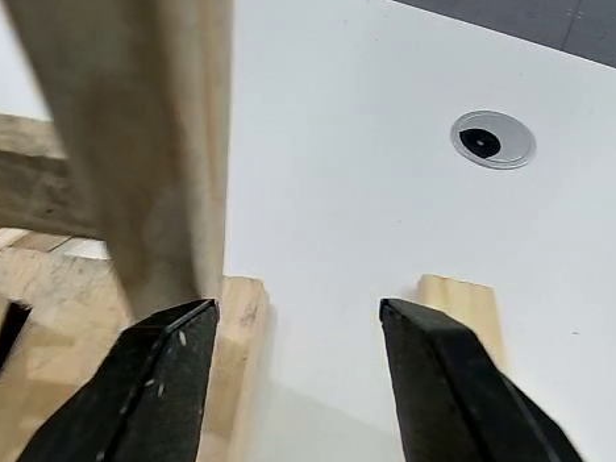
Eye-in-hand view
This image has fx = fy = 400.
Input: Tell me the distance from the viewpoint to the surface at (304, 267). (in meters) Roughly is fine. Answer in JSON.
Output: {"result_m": 0.23}
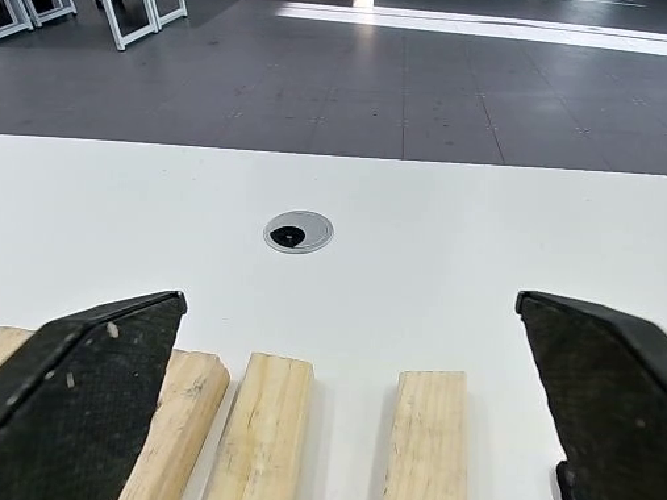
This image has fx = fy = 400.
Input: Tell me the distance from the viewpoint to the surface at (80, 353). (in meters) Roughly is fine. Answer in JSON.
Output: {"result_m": 0.07}
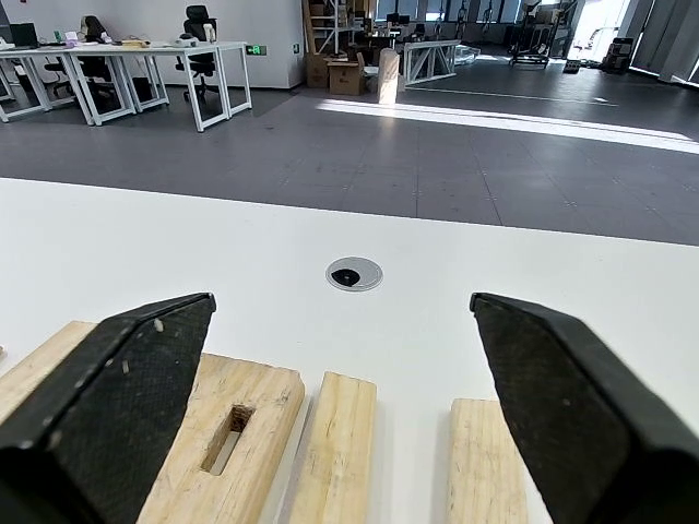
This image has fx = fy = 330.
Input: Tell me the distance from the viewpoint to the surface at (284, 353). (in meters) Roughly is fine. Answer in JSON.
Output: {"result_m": 0.26}
